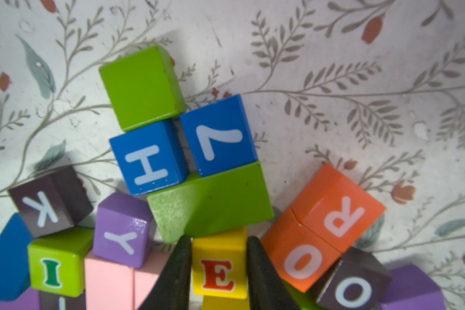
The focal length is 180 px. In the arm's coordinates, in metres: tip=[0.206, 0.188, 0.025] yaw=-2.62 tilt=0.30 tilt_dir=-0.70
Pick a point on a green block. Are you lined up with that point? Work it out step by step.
Green block: at (139, 78)
Going straight down, the gripper lands at: (220, 249)
Error right in the image ≈ -0.037 m
Error up in the image ≈ 0.080 m
Image right, in the arm's axes = (cos(yaw), sin(yaw)) = (cos(-2.62), sin(-2.62)) = (-0.867, -0.498)
Image up, in the arm's axes = (-sin(yaw), cos(yaw)) = (0.498, -0.867)
Move = error right × image right + error up × image up = -0.037 × (-0.867, -0.498) + 0.080 × (0.498, -0.867) = (0.072, -0.051) m
Goal = tip + move = (0.206, 0.188) + (0.072, -0.051) = (0.278, 0.137) m
Length of the move = √(0.072² + (-0.051)²) = 0.088 m
Lined up (within 0.02 m)? 0.088 ≥ 0.02, so no
